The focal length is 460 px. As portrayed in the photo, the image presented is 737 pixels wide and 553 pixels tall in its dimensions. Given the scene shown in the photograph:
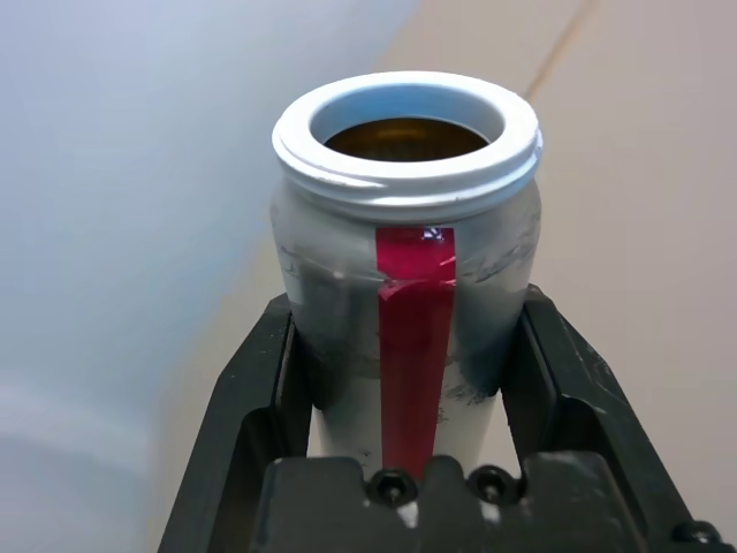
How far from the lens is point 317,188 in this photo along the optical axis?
71 millimetres

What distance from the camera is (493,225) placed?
74 mm

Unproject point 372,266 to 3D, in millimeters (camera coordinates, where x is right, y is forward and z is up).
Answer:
(0, 72, 2)

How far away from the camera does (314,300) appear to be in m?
0.08

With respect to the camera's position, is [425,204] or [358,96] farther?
[358,96]

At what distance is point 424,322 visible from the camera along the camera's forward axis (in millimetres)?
78

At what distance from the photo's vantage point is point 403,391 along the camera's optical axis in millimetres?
90

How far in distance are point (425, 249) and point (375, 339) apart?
20mm

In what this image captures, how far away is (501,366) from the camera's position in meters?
0.10

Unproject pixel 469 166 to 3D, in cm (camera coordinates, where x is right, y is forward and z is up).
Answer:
(1.5, 6.8, 1.7)

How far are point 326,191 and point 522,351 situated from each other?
54 mm

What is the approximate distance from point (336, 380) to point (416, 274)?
0.114 feet

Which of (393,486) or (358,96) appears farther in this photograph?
(358,96)

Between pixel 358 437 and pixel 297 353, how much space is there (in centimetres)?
2.4

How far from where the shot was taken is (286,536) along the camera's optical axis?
0.06 meters

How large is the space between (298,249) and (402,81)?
1.75 inches

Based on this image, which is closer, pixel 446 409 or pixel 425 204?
pixel 425 204

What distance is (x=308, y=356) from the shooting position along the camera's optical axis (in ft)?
0.32

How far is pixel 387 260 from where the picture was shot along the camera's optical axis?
72 millimetres

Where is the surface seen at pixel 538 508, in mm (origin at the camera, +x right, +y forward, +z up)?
(21, 57, -29)

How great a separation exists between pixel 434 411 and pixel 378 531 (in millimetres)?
42
